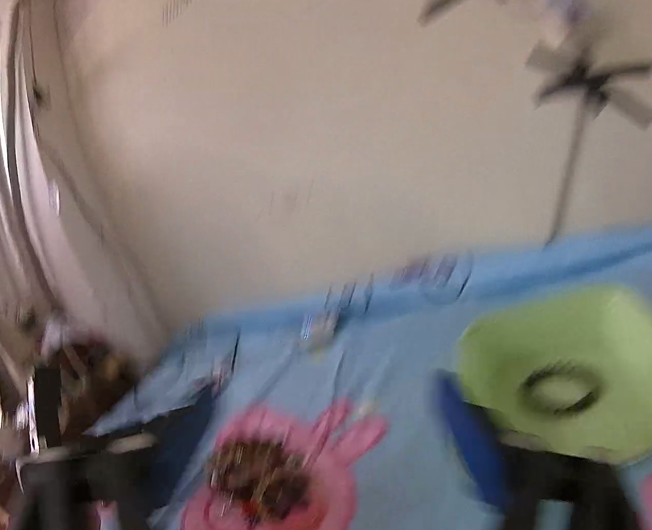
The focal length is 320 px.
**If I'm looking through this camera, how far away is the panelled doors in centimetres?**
Can't see any panelled doors.

**What distance separates the surface at (508, 244) from the camera in centimetres?**
39.0

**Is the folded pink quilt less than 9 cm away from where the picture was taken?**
Not found.

**How far into the scene is the surface at (232, 323), counting from the camera in centimetres?**
65.2

